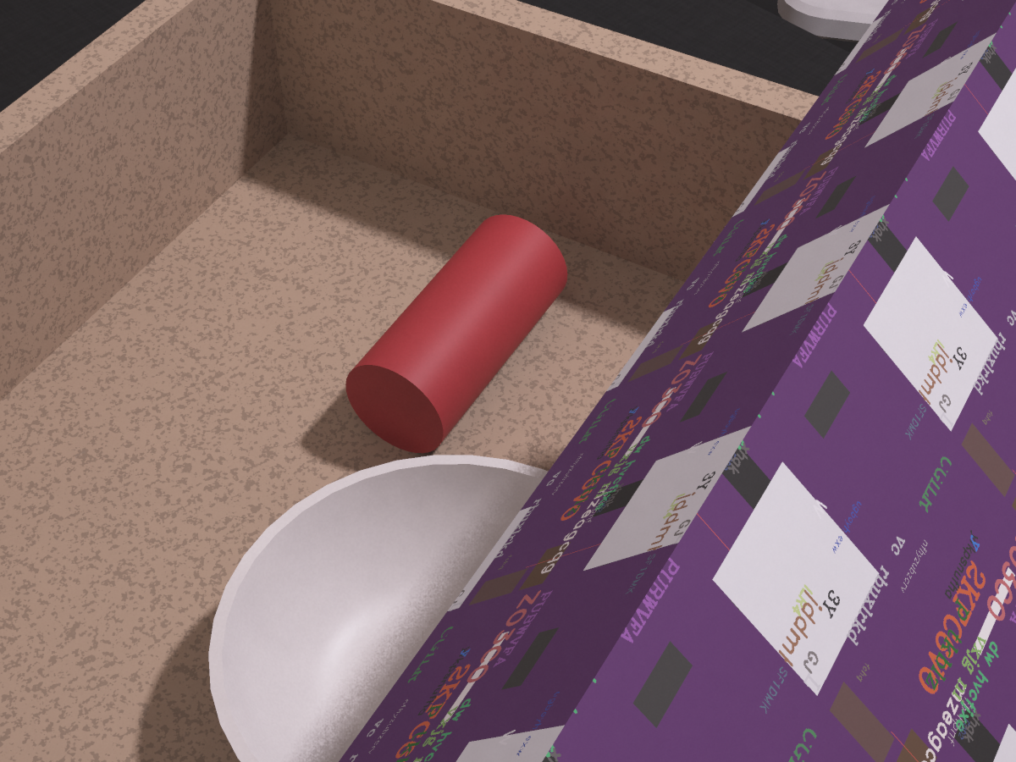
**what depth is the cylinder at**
422 mm

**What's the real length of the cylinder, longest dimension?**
76 mm

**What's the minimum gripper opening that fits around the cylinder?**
30 mm

